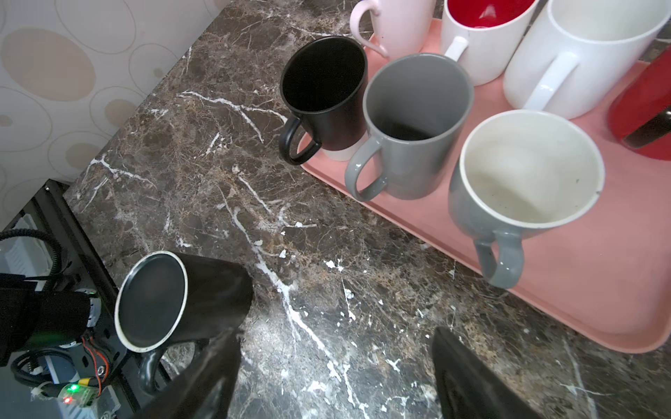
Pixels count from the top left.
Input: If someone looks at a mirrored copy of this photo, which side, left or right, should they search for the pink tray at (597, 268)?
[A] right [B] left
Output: [B]
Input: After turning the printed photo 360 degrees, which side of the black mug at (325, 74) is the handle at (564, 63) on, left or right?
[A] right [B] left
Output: [A]
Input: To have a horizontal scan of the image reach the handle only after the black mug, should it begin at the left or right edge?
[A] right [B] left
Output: [B]
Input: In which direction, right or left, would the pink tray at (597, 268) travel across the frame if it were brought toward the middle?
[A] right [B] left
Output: [B]
